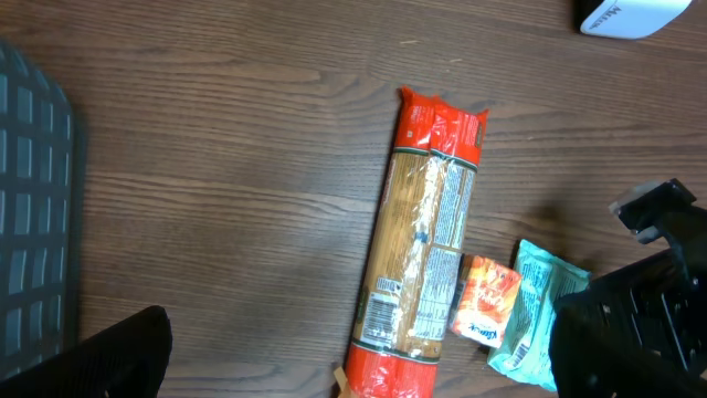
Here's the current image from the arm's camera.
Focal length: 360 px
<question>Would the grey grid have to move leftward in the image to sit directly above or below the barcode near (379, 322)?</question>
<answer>No</answer>
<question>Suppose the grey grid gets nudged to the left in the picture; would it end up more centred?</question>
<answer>No</answer>
